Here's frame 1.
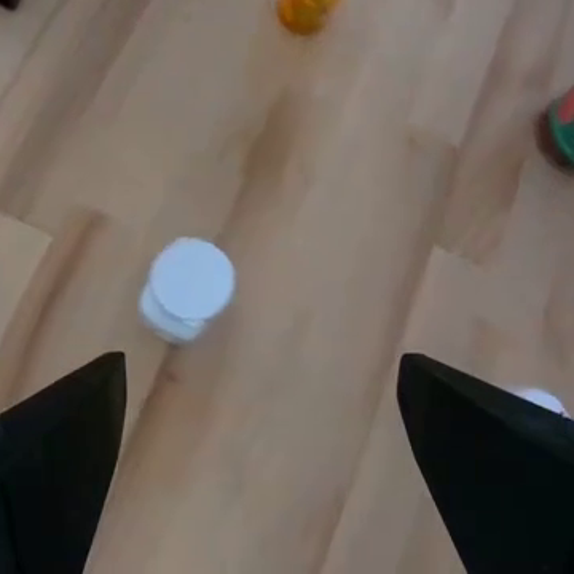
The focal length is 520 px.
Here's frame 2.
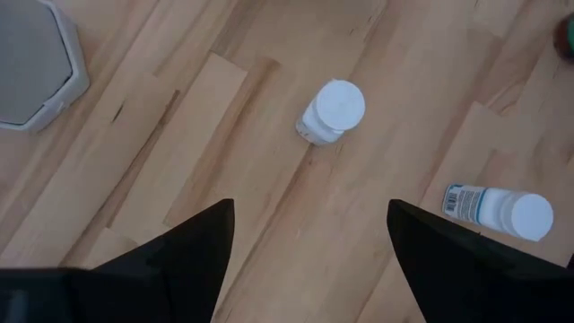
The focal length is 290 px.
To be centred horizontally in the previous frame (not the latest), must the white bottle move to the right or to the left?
right
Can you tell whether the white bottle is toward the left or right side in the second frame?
right
